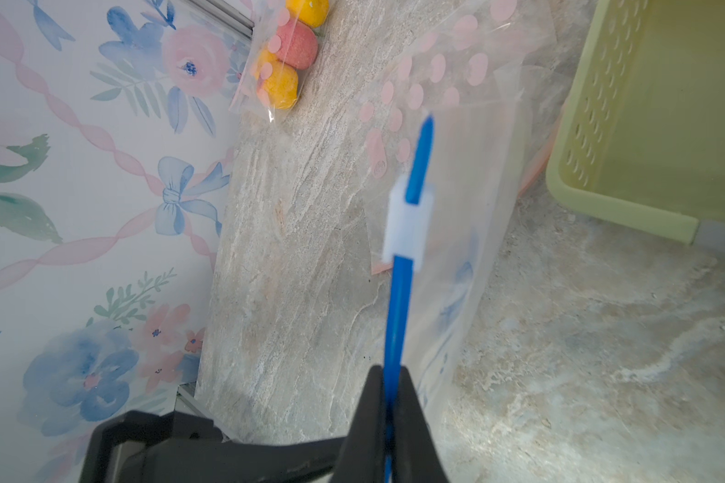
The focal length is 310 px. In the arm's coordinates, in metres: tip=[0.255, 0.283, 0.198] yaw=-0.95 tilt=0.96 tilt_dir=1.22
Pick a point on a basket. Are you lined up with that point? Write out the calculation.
Basket: at (704, 148)
Where the gripper would land, going straight down: (547, 338)
Error right in the picture ≈ 0.107 m
Error up in the picture ≈ 0.113 m
Picture right, in the arm's axes = (cos(yaw), sin(yaw)) = (cos(-0.95), sin(-0.95)) = (0.582, -0.813)
Picture up, in the arm's axes = (-sin(yaw), cos(yaw)) = (0.813, 0.582)
Move = error right × picture right + error up × picture up = 0.107 × (0.582, -0.813) + 0.113 × (0.813, 0.582) = (0.154, -0.021) m
Target = tip + move = (0.255, 0.283) + (0.154, -0.021) = (0.409, 0.262) m
Length of the move = √(0.154² + (-0.021)²) = 0.155 m
Lined up (within 0.02 m)? 0.155 ≥ 0.02, so no
